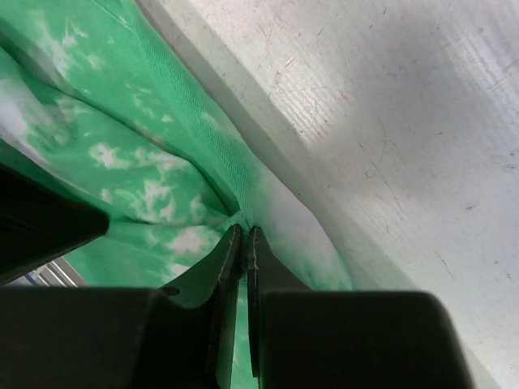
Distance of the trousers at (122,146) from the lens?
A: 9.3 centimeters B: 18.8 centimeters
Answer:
B
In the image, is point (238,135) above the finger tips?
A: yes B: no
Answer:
A
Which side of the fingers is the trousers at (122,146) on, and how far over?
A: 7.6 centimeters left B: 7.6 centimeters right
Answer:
A
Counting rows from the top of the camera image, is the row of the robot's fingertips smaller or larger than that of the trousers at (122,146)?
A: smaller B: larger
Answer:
B
